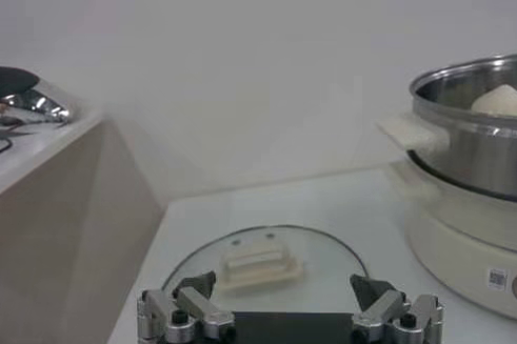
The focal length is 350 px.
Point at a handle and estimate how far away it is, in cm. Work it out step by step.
Pixel: (415, 135)
Opposite edges: (382, 130), (447, 133)
Apparent size = √((447 - 382)² + (133 - 130)²) = 65 px
Actual size ≈ 6.5 cm
Distance from the camera = focal length × actual size / apparent size = 350 × 6.5 / 65 = 35.0 cm
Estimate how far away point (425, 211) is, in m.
0.406
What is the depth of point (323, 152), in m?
0.699
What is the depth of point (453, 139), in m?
0.319
